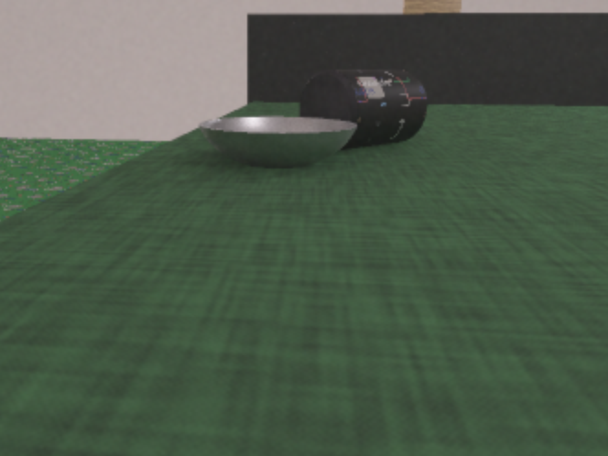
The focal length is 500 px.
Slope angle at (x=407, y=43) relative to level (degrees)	90 deg
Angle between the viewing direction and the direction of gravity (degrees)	72 deg
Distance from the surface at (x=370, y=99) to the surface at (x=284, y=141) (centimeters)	13 cm
